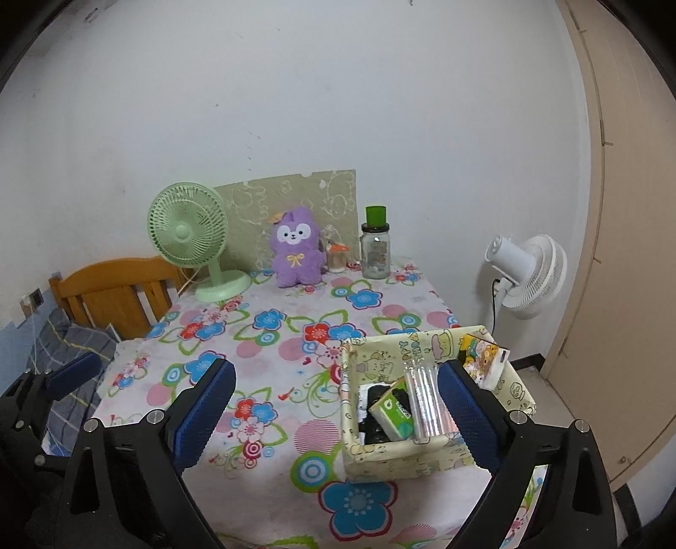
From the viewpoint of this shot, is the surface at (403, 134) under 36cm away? no
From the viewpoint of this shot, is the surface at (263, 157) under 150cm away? yes
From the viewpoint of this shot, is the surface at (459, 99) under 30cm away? no
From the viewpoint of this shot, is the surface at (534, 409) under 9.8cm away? no
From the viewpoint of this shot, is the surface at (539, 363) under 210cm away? yes
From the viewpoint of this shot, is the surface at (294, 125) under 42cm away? no
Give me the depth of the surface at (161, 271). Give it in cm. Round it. ~74cm
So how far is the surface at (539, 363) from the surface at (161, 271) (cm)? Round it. ~185cm
